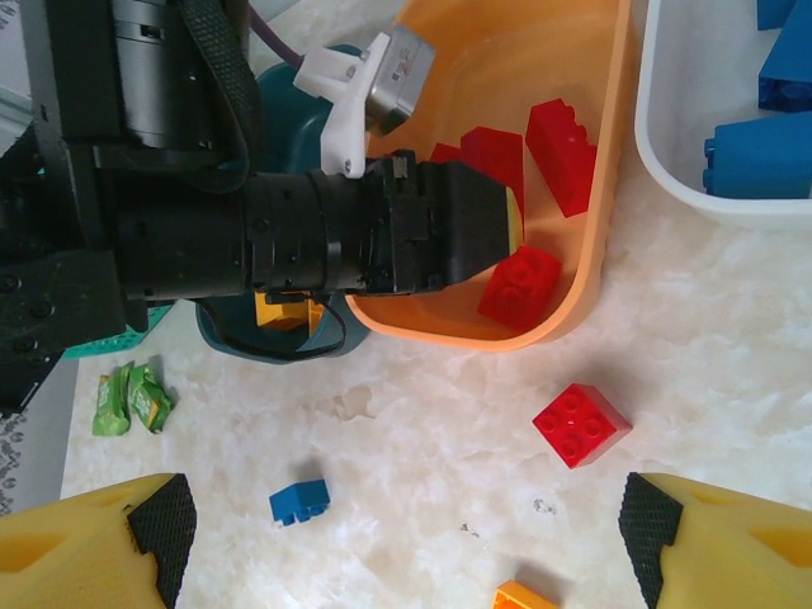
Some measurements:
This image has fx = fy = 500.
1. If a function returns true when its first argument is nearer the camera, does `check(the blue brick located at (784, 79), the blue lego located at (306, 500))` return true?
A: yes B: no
A
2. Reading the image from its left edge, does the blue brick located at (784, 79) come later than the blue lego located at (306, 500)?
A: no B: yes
B
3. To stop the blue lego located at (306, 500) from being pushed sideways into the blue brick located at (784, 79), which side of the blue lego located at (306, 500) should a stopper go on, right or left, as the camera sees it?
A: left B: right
B
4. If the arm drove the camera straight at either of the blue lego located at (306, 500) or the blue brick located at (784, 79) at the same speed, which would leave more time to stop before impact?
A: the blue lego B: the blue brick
A
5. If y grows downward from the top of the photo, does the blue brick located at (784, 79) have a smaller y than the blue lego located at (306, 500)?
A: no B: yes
B
